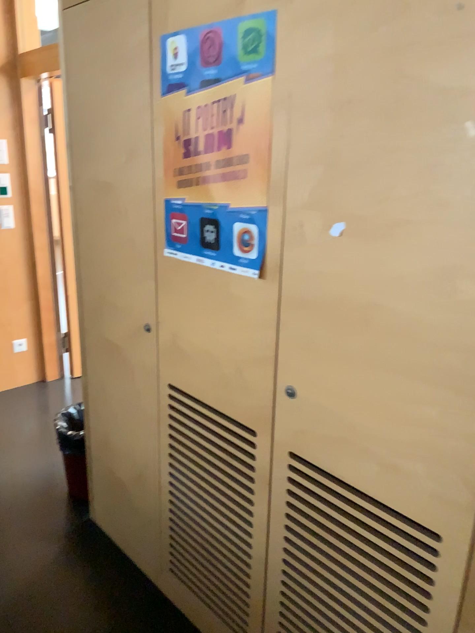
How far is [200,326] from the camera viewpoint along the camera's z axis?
1.53m

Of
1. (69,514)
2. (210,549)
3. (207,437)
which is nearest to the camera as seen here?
(207,437)

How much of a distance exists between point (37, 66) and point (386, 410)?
303 cm

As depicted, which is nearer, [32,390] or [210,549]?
[210,549]

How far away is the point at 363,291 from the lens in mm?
1088

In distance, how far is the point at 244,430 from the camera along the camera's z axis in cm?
147

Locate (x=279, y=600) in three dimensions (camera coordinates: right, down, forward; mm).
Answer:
(122, 828, 1498)

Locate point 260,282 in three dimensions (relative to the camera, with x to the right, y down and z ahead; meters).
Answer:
(0.06, -0.07, 1.32)

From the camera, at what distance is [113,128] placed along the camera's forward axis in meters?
1.69

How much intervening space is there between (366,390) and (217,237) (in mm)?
564

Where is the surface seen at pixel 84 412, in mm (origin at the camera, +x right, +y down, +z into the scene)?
(-652, 443, 2256)

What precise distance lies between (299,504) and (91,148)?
52.4 inches

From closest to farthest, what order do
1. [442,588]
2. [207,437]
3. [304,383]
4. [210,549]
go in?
[442,588] < [304,383] < [207,437] < [210,549]

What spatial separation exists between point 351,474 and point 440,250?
0.56 m

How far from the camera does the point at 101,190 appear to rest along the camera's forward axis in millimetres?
1821

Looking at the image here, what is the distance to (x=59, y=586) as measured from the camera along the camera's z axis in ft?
6.57

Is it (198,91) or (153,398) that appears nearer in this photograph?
(198,91)

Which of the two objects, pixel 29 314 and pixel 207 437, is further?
pixel 29 314

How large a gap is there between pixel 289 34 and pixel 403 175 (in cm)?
41

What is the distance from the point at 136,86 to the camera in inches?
61.5

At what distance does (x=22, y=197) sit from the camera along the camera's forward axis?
3449mm

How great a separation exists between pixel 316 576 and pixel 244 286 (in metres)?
0.77

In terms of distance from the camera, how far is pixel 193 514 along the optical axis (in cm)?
177
